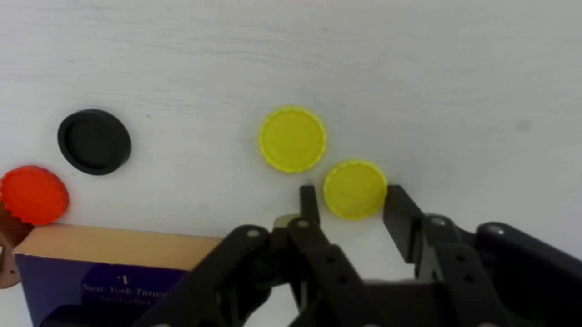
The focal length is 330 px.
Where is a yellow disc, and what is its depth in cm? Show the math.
Position in the image: (354, 189)
Edges: (322, 189), (387, 189)
Size in the image = 387 - 322 = 65 px
Actual size ≈ 3.1 cm
Depth = focal length * actual size / size in the image = 330 * 3.1 / 65 = 15.7 cm
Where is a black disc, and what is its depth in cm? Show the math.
Position in the image: (94, 141)
Edges: (68, 162), (119, 120)
Size in the image = sqrt((119 - 68)^2 + (162 - 120)^2) = 66 px
Actual size ≈ 3.3 cm
Depth = focal length * actual size / size in the image = 330 * 3.3 / 66 = 16.5 cm
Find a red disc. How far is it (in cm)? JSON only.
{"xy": [34, 195], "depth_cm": 17.0}
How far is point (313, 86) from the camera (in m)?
0.15
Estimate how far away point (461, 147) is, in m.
0.16
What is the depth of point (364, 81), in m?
0.15
